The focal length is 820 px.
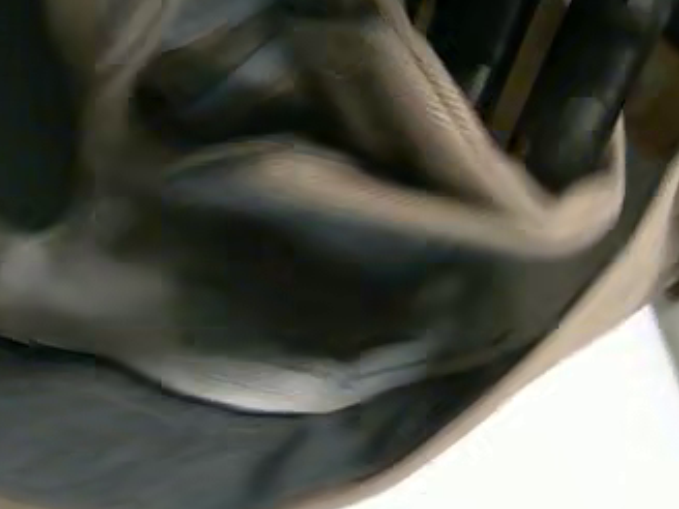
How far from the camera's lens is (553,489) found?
0.36 m

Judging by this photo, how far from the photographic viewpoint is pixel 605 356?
507 mm

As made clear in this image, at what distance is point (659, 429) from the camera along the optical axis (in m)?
0.55

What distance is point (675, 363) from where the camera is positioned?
2.188 feet

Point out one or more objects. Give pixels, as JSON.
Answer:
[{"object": "waistband", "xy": [543, 205]}]

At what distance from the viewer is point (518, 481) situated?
0.34 metres
